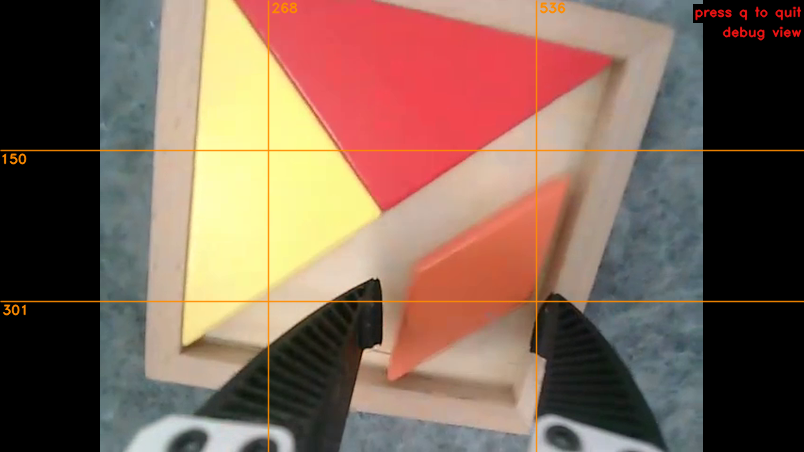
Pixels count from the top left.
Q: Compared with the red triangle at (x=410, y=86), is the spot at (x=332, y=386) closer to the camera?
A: Yes
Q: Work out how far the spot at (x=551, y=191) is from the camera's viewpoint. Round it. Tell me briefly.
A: About 12 cm from the camera.
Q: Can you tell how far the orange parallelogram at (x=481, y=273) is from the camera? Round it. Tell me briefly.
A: Depth: 12 cm.
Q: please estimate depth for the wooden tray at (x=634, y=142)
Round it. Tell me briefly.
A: Maybe 12 cm.
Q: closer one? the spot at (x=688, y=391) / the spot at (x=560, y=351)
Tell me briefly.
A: The spot at (x=560, y=351).
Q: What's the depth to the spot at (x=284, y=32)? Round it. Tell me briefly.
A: About 11 cm from the camera.
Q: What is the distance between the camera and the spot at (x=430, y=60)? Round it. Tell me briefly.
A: Depth: 11 cm.
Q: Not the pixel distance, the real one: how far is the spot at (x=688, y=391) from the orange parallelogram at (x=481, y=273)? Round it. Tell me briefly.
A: Close to 8 cm.
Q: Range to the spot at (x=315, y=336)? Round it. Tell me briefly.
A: Maybe 10 cm.
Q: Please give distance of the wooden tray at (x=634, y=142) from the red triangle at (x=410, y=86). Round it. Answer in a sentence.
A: My estimate is 6 cm.
